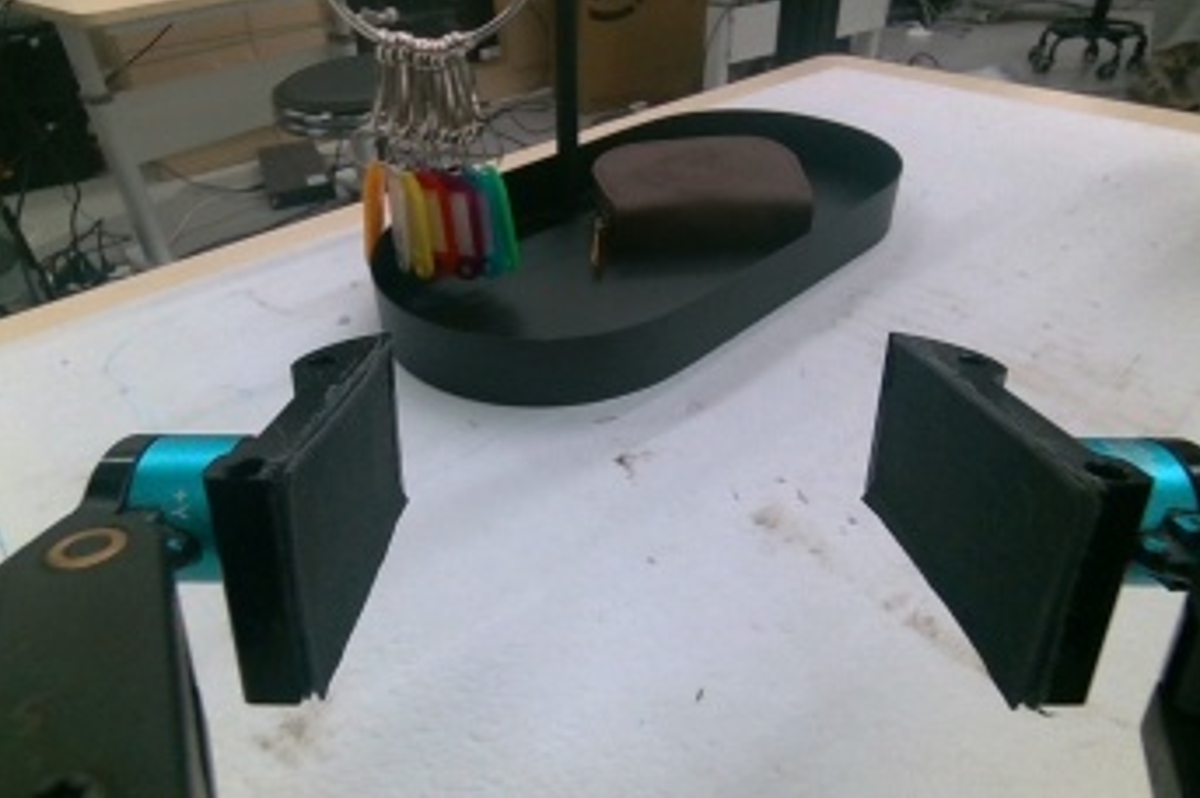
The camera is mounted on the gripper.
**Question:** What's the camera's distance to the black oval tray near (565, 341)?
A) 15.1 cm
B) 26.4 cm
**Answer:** B) 26.4 cm

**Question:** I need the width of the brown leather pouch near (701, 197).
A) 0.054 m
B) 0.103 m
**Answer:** B) 0.103 m

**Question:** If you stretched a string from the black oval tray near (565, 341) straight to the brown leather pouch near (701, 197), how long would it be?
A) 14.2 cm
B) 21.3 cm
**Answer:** A) 14.2 cm

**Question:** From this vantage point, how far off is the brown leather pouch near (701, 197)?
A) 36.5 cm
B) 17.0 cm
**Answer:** A) 36.5 cm

